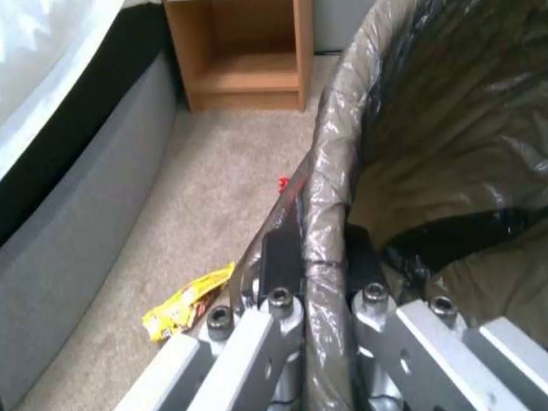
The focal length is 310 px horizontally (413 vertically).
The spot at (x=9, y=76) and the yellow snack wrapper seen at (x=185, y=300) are 0.381 m apart.
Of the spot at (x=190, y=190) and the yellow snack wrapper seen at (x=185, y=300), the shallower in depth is the yellow snack wrapper seen at (x=185, y=300).
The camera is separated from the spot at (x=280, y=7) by 1.122 m.
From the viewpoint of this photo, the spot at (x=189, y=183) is 0.851 m away.
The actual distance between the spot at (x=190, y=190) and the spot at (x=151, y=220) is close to 0.112 m.
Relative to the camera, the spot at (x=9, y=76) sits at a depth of 0.450 m.
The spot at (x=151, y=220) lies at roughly 0.787 m from the camera.
